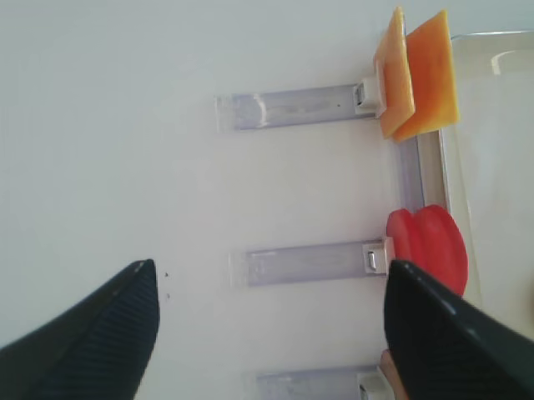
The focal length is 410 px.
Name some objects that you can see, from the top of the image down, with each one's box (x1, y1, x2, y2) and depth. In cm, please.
1. orange plastic square: [374, 7, 416, 138]; 32.8 cm
2. orange plastic square: [394, 11, 460, 141]; 32.0 cm
3. white tray: [441, 32, 534, 338]; 38.4 cm
4. clear plastic strip: [216, 84, 375, 131]; 39.9 cm
5. clear plastic strip: [233, 239, 385, 287]; 38.4 cm
6. clear plastic strip: [256, 366, 376, 400]; 37.6 cm

